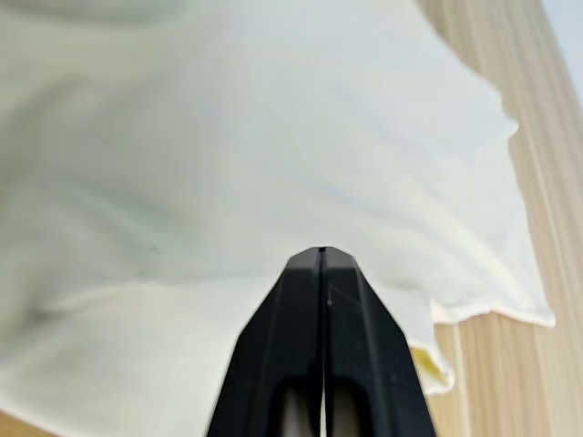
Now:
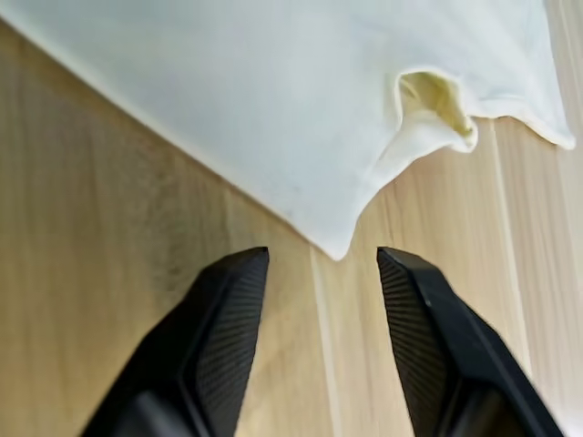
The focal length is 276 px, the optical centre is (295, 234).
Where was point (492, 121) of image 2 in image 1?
[457, 324]
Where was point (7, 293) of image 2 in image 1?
out of view
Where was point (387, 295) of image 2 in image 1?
on the gripper
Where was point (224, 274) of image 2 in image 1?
on the gripper
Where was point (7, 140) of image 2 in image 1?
out of view
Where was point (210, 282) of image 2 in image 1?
on the gripper
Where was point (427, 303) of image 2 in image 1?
on the gripper
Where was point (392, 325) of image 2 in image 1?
on the gripper
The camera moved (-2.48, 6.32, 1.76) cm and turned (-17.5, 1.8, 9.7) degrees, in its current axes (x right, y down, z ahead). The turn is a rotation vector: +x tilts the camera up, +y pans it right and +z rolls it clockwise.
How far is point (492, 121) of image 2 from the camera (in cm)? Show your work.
In image 1: (457, 324)
Lens distortion: small
Without the rotation = (457, 324) rotated by (17.5, -1.8, -9.7) degrees = (445, 210)
Parallax in y = 210 - 121 = 89 px
Pixels from centre = 210 - 234 = -24 px
Depth = (focal length · move down - pixels from centre · move ahead) / parallax = (276 · 6.32 - (-24) · 1.76) / 89 = (1744.32 - (-42.24)) / 89 = 1786.56 / 89 = 20.1 cm
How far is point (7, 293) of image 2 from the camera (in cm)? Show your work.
In image 1: out of view, so can't triangulate
Estimated depth ≈ 7.5 cm
